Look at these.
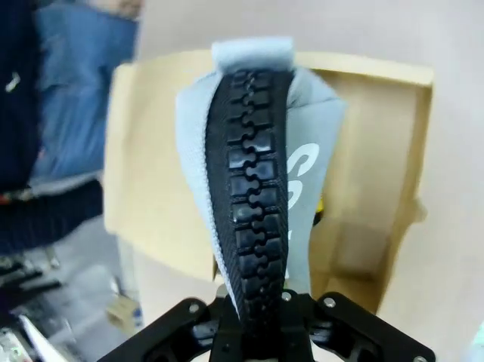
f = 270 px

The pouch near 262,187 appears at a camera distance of 7.9 centimeters.
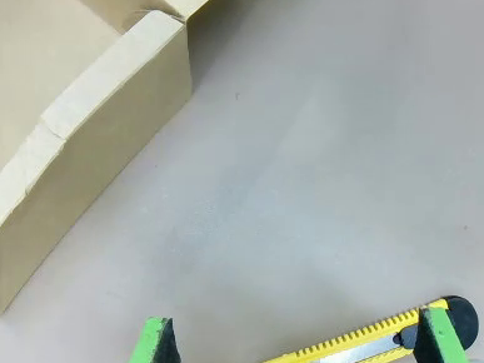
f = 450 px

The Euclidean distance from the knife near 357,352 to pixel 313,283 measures 5.0 centimeters.
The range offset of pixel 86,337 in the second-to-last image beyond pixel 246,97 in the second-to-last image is 202.2 centimeters.
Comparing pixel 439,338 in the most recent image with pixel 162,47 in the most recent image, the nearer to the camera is pixel 439,338 in the most recent image.
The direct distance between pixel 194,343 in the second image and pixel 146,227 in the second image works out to 7.2 centimeters.
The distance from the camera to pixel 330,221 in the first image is 31.7 centimeters.
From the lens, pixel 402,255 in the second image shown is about 25.8 centimeters away.
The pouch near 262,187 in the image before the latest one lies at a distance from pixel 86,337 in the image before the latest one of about 295.8 centimeters.
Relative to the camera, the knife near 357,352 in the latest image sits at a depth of 24.5 centimeters.
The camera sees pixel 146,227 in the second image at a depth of 25.4 centimeters.
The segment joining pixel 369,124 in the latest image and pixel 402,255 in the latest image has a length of 8.3 centimeters.
